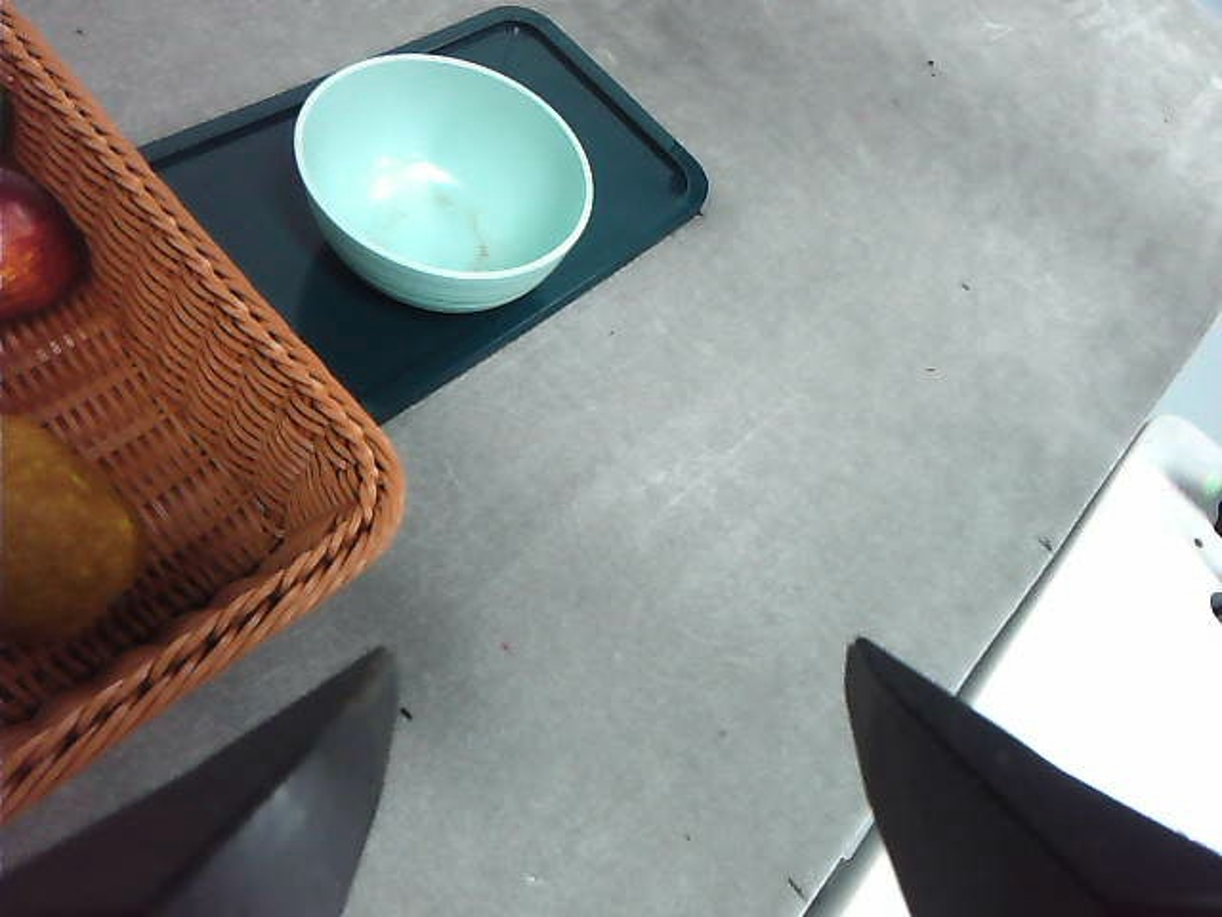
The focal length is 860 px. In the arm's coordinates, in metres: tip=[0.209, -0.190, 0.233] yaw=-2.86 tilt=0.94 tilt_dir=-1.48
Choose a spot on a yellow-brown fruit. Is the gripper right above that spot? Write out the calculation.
Yellow-brown fruit: at (58, 545)
Where the gripper would land: (480, 866)
Gap right in the picture: about -0.136 m
Gap up in the picture: about 0.075 m
Picture right, in the arm's axes = (cos(yaw), sin(yaw)) = (cos(-2.86), sin(-2.86)) = (-0.961, -0.278)
Picture up, in the arm's axes = (-sin(yaw), cos(yaw)) = (0.278, -0.961)
Move = gap right * picture right + gap up * picture up = -0.136 * (-0.961, -0.278) + 0.075 * (0.278, -0.961) = (0.152, -0.034) m
New position = tip + move = (0.209, -0.190) + (0.152, -0.034) = (0.361, -0.224) m
Length of the move = sqrt(0.152^2 + (-0.034)^2) = 0.156 m
Lined up (within 0.02 m)? 0.156 >= 0.02, so no
